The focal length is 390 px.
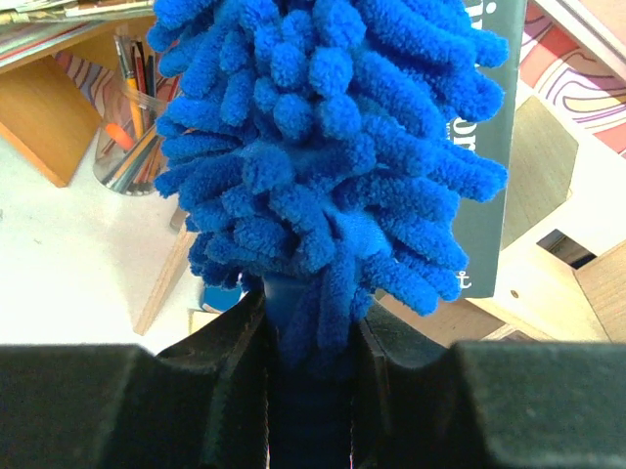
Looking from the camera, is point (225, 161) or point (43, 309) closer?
point (225, 161)

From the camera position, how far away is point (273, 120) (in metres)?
0.088

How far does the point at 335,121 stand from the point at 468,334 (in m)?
0.307

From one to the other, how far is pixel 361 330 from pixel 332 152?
0.137ft

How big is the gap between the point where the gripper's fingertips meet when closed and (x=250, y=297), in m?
0.039

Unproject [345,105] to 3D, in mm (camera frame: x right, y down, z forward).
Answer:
(7, -26, 77)

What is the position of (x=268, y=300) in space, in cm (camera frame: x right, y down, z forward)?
(-1.2, 1.7, 10.1)

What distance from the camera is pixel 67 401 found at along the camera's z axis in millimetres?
31

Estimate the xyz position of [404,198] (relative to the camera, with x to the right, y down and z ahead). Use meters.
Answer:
(0.020, -0.008, 0.086)

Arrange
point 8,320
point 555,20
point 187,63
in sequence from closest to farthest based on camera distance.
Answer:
point 187,63 → point 8,320 → point 555,20

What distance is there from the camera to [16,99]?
16.19 inches

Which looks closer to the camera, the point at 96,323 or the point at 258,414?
the point at 258,414

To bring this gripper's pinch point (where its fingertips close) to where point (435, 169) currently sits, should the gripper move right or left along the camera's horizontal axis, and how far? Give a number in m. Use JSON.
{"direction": "right", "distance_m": 0.029}

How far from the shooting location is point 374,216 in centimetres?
9.3

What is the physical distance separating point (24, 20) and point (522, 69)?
2.086ft

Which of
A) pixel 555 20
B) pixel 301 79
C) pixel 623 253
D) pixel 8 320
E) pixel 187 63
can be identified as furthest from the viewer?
pixel 555 20

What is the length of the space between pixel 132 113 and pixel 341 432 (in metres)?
0.437

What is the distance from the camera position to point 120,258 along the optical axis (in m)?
0.432

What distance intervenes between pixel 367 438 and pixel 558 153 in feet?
0.832

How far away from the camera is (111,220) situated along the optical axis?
0.459m

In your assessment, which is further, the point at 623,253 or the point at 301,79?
the point at 623,253

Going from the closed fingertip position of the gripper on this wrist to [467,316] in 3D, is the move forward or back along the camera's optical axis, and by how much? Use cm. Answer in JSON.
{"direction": "forward", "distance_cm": 18.1}

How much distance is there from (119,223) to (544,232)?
439 millimetres

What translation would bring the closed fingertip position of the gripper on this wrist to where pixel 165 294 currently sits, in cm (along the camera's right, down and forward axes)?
(-14.0, 4.0, 22.0)

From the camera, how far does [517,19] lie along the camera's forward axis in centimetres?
14.0

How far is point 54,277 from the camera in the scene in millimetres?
381

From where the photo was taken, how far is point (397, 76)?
79mm
